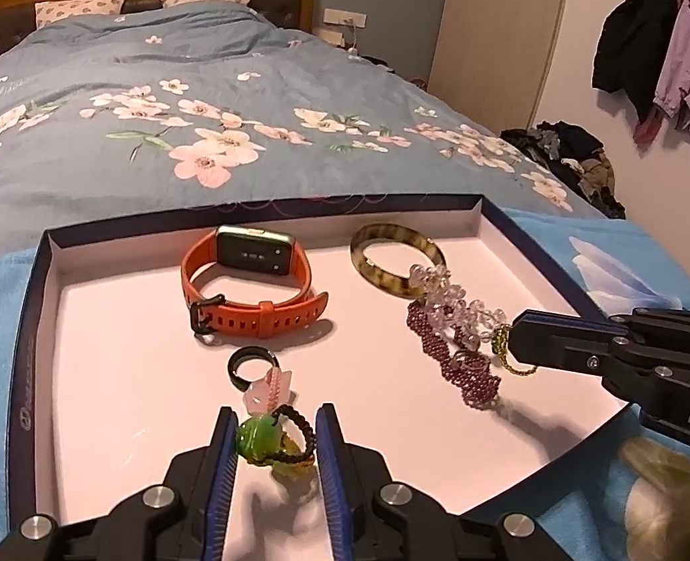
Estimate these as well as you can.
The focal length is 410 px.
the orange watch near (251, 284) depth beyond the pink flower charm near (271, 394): 5.9 centimetres
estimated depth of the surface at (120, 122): 44.4 centimetres
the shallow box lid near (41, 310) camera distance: 14.7 centimetres
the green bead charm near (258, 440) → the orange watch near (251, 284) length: 11.6 centimetres
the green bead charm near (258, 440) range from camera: 10.9 centimetres
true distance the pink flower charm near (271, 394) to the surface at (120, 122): 46.1 centimetres
